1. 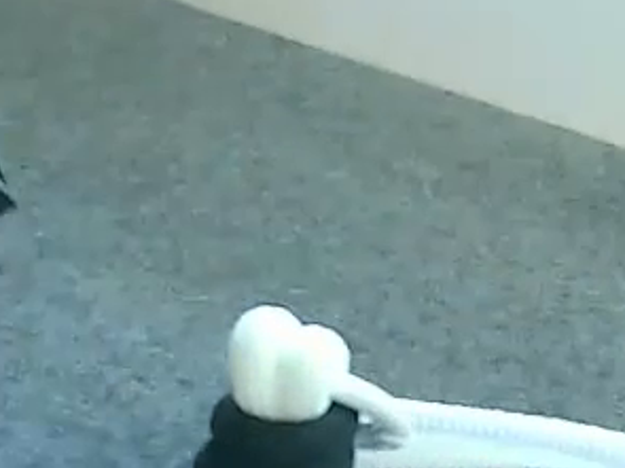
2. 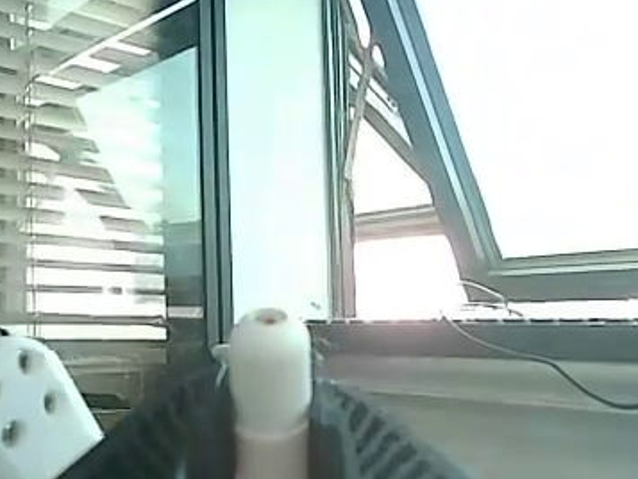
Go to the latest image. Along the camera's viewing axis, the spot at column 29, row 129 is 74 cm out.
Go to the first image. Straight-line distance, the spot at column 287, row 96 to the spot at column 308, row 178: 8 cm.
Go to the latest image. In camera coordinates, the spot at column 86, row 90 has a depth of 78 cm.
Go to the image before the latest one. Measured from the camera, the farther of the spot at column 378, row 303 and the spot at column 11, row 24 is the spot at column 11, row 24.
